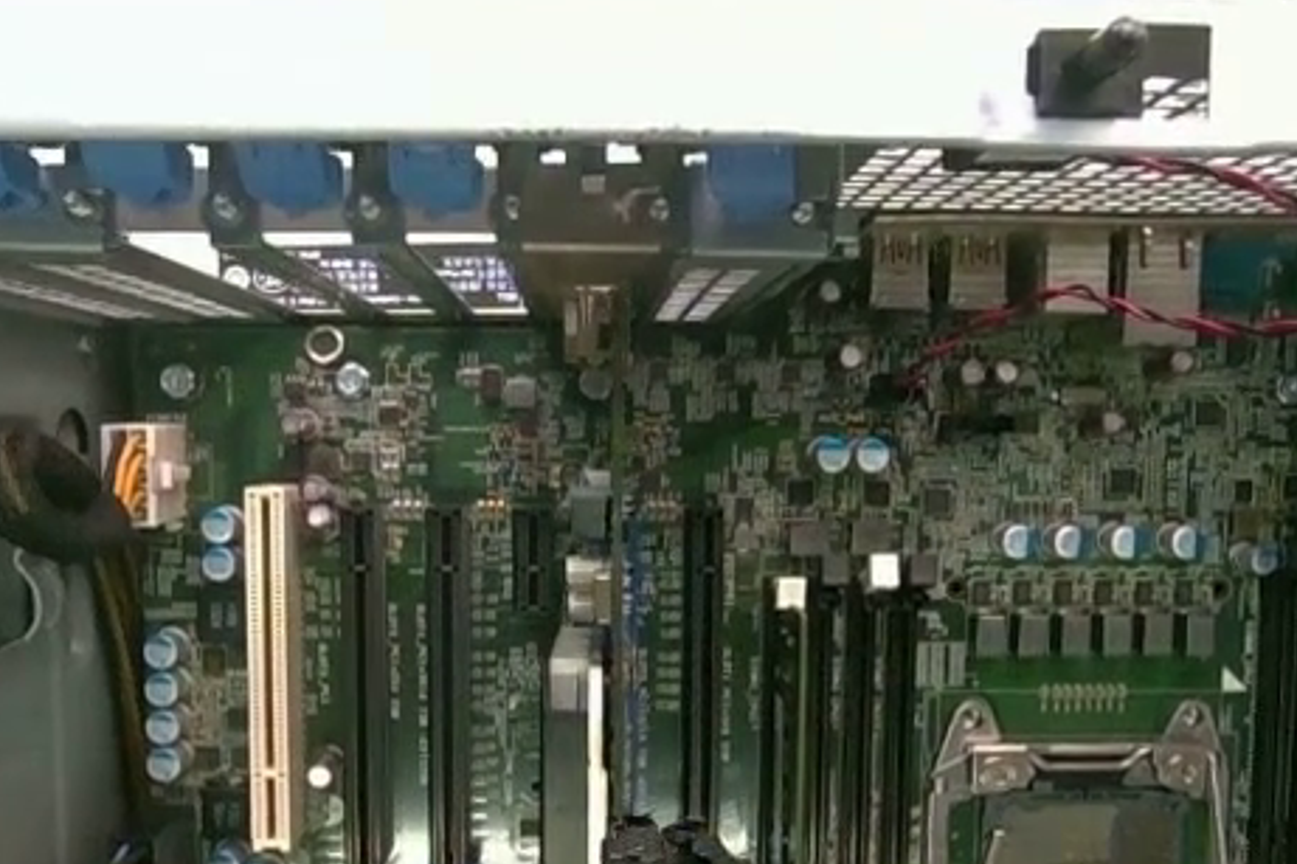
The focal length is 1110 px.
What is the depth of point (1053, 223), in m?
0.234
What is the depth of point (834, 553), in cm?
27.0
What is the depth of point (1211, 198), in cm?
21.5
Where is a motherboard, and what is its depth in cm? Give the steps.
Location: (865, 606)
Endpoints: (147, 616), (1255, 663)
Size in pixels = sqrt((1255 - 147)^2 + (663 - 616)^2) = 1109 px
True size ≈ 27.4 cm
Depth = focal length * true size / size in pixels = 1110 * 27.4 / 1109 = 27.4 cm
